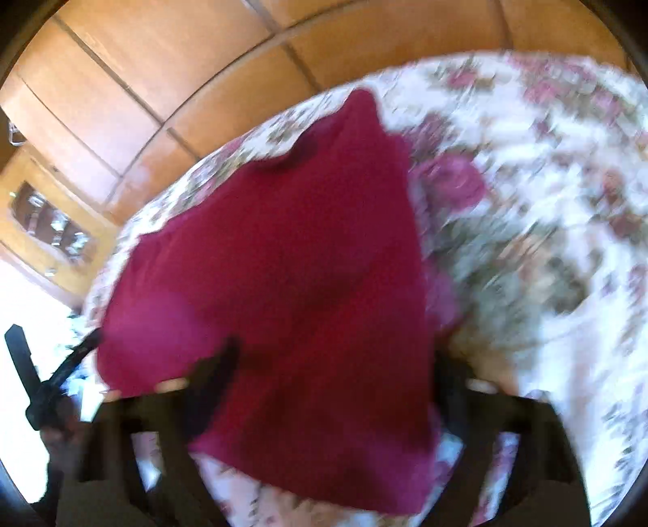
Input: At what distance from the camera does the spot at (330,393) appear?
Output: It's about 9.5 cm away.
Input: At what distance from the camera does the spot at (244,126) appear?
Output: It's about 49.0 cm away.
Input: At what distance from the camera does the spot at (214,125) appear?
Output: It's about 49.2 cm away.
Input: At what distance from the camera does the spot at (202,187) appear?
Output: It's about 37.7 cm away.
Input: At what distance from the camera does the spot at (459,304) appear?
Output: It's about 10.4 cm away.
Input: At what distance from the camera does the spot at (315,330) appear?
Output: It's about 11.3 cm away.
